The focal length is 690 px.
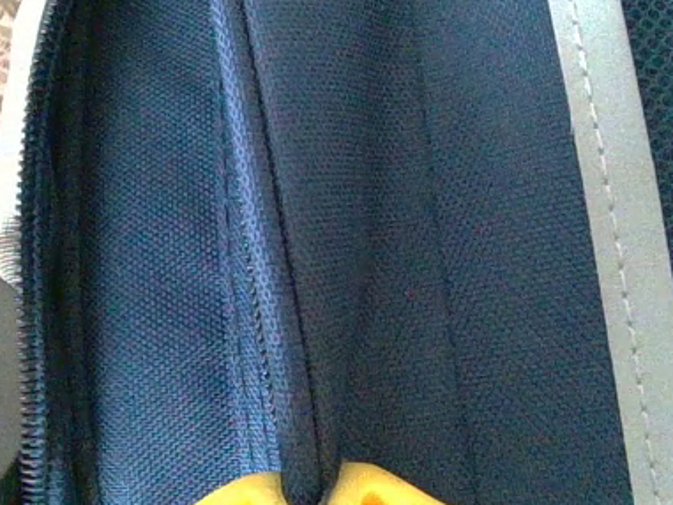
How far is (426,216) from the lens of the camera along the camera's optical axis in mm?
112

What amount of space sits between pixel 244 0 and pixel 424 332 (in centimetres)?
5.7

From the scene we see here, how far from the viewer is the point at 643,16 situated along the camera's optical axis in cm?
10.8

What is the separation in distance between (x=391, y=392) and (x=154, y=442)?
0.04 metres

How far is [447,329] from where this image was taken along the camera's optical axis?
0.367ft

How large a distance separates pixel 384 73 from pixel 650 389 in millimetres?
62

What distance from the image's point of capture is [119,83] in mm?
111

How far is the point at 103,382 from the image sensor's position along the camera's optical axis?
10.6cm

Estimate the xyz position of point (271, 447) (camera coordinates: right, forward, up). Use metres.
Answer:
(-0.009, 0.097, -0.027)

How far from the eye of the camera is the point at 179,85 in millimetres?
109

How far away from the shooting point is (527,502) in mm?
108

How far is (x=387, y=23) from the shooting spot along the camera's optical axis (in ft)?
0.36

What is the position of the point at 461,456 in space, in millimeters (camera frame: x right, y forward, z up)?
(20, 111, -32)

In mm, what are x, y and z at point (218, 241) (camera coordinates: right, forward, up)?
(-18, 105, 2)

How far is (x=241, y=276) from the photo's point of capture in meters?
0.10

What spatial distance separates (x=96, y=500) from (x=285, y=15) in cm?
7.9

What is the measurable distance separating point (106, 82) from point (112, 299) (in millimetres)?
36

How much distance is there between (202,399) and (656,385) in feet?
0.22
